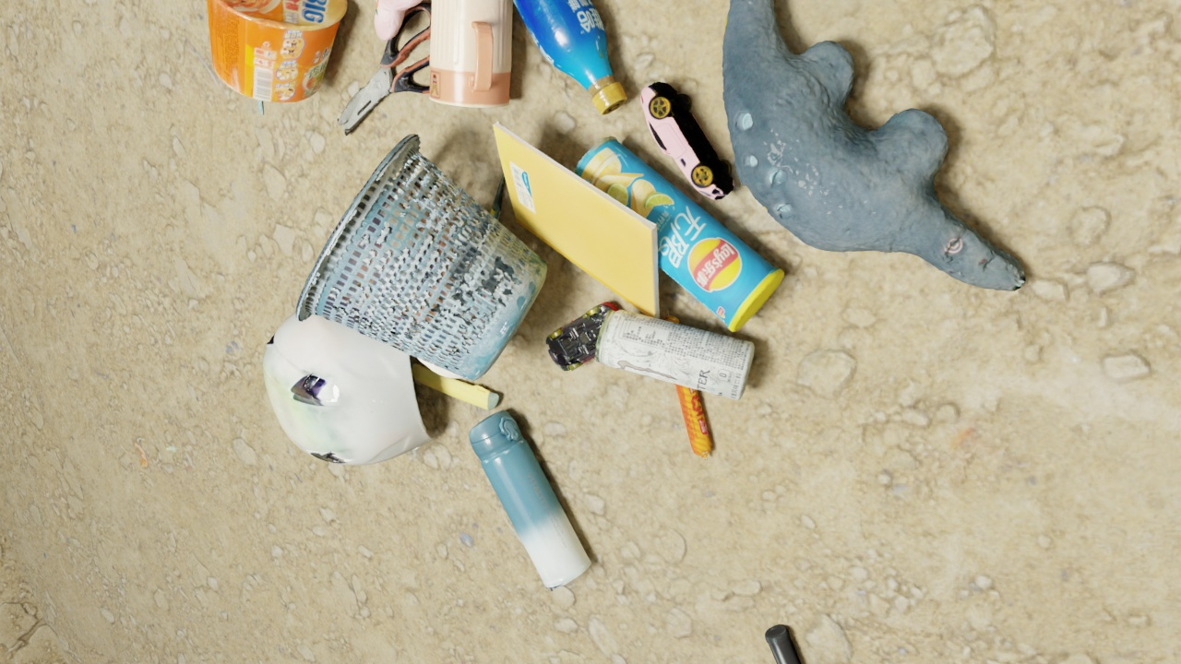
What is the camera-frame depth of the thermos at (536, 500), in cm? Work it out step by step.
Edge pixels: (486, 417), (573, 580)
Actual size parallel to the image plane ≈ 22.5 cm
Size in pixels = √((573 - 486)² + (580 - 417)²) = 185 px
Focal length ≈ 850 px
Depth = focal length · actual size / size in pixels = 850 · 22.5 / 185 = 103.4 cm
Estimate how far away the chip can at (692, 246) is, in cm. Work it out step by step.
Edge pixels: (587, 152), (762, 305)
Actual size parallel to the image plane ≈ 21.8 cm
Size in pixels = √((762 - 587)² + (305 - 152)²) = 232 px
Depth = focal length · actual size / size in pixels = 850 · 21.8 / 232 = 79.9 cm
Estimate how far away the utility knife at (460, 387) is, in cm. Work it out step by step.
Edge pixels: (412, 371), (499, 403)
Actual size parallel to the image plane ≈ 11.8 cm
Size in pixels = √((499 - 412)² + (403 - 371)²) = 93 px
Depth = focal length · actual size / size in pixels = 850 · 11.8 / 93 = 107.8 cm
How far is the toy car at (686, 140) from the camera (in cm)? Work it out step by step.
Edge pixels: (652, 83), (720, 199)
Actual size parallel to the image plane ≈ 12.2 cm
Size in pixels = √((720 - 652)² + (199 - 83)²) = 134 px
Depth = focal length · actual size / size in pixels = 850 · 12.2 / 134 = 77.4 cm
